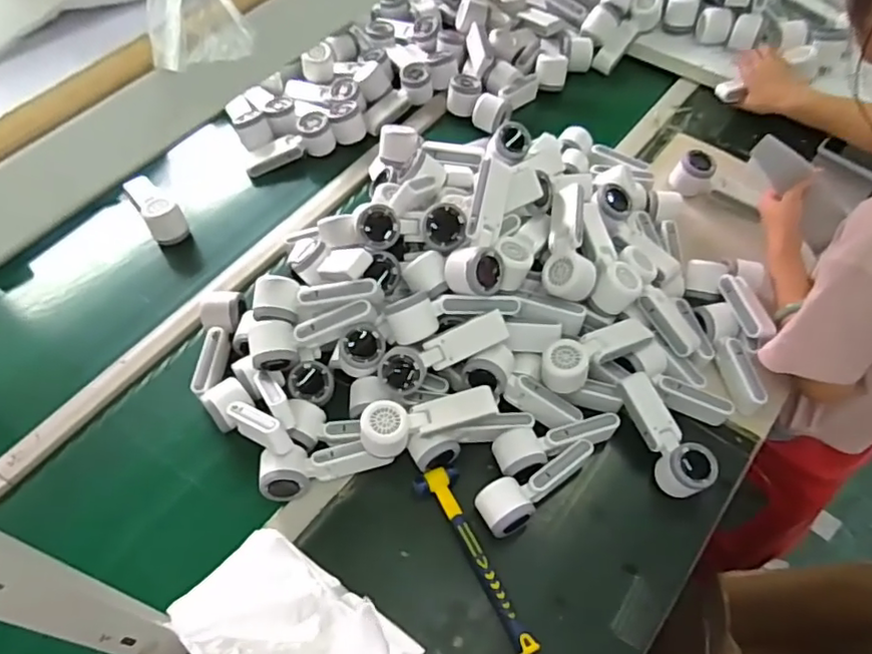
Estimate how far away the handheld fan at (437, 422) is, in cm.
74.4
